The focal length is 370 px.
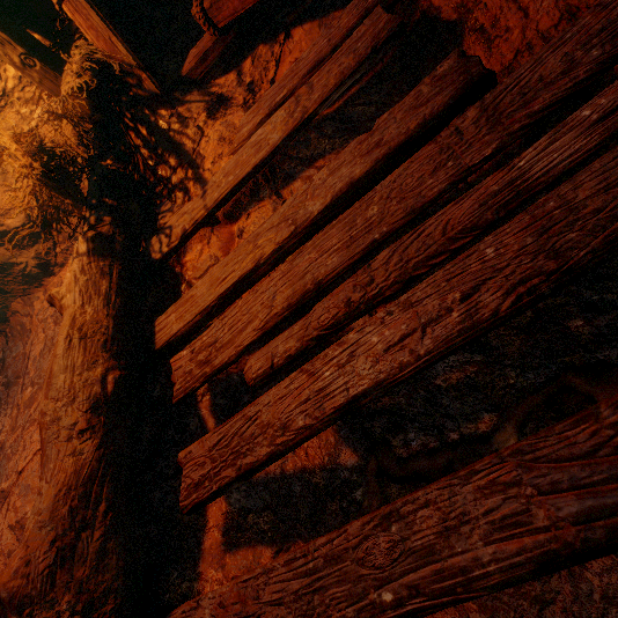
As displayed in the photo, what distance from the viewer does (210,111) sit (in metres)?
2.48

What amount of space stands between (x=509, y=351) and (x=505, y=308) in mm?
477

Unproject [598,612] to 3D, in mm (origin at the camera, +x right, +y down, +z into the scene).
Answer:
(776, 812, 915)

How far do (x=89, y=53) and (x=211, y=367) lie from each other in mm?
2505

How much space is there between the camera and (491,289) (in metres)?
1.01

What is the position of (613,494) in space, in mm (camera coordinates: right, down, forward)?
(604, 367, 683)

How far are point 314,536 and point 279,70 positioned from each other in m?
2.63

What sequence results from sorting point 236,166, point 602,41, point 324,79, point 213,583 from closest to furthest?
point 602,41
point 213,583
point 324,79
point 236,166

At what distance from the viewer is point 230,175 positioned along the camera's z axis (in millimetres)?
2187

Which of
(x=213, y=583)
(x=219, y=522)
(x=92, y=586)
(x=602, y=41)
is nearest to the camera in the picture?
(x=602, y=41)

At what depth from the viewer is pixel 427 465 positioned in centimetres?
132

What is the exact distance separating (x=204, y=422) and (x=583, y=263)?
1663 mm

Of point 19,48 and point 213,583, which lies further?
point 19,48

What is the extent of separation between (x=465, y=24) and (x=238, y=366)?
1.97 meters

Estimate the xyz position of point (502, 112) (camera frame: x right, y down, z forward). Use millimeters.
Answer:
(641, -644, 1204)

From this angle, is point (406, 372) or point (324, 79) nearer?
point (406, 372)

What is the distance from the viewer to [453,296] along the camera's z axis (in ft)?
3.51

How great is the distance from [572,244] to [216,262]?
1.82 metres

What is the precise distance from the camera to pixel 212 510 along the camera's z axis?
158cm

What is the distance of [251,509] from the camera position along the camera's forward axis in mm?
1494

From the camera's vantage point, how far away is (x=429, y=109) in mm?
1393

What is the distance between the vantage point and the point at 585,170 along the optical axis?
97cm
